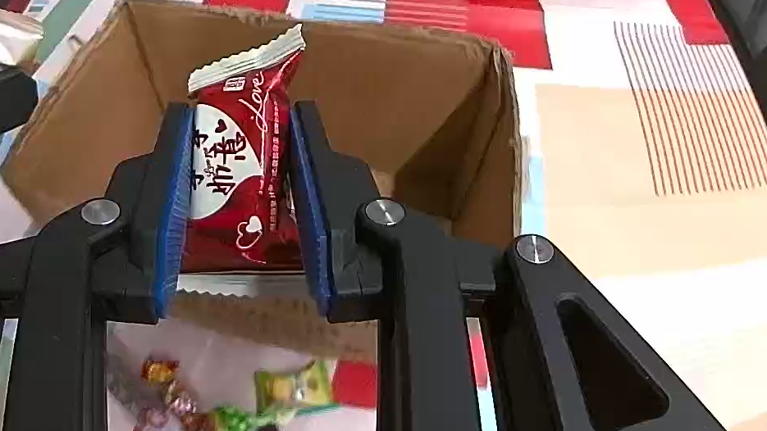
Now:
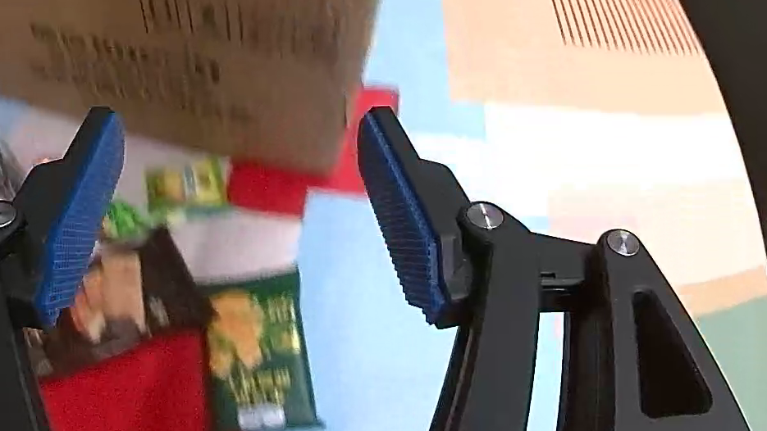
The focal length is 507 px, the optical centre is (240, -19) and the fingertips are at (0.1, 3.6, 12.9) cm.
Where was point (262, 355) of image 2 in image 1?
out of view
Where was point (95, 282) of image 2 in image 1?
out of view
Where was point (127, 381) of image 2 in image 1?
out of view
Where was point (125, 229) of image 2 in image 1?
out of view
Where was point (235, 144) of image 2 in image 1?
[339, 346]
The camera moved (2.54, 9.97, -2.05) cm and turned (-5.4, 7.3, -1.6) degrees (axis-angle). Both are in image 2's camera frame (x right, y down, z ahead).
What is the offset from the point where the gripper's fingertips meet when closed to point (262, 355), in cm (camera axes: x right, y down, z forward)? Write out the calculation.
In image 1: out of view, so can't triangulate
Estimated depth ≈ 18.8 cm
Right of the camera ≈ 1.0 cm
Down from the camera ≈ 17.4 cm
From the fingertips = (right, down, depth) - fingertips = (1.0, 17.4, 18.8) - (0.1, 3.6, 12.9) = (0.9, 13.8, 5.9) cm
Would closing now pinch that exact spot? no
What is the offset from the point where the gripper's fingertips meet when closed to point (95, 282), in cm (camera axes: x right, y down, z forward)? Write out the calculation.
In image 1: out of view, so can't triangulate
Estimated depth ≈ 21.4 cm
Right of the camera ≈ -7.3 cm
Down from the camera ≈ 15.1 cm
From the fingertips = (right, down, depth) - fingertips = (-7.3, 15.1, 21.4) - (0.1, 3.6, 12.9) = (-7.4, 11.5, 8.5) cm
Would closing now pinch that exact spot? no
